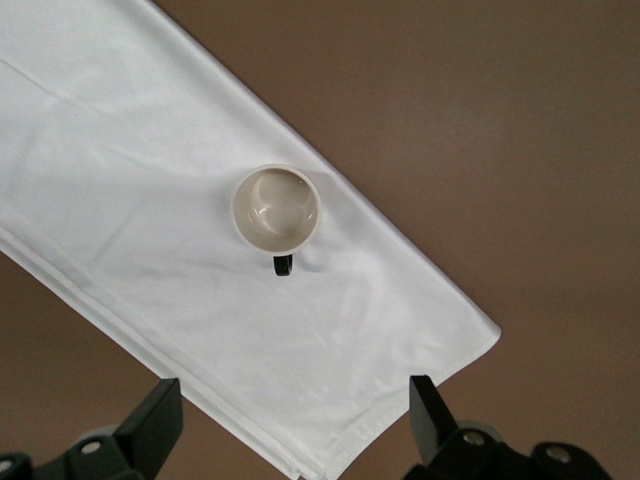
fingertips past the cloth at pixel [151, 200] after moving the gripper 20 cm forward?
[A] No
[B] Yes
A
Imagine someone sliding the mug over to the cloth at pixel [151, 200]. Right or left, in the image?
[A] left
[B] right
A
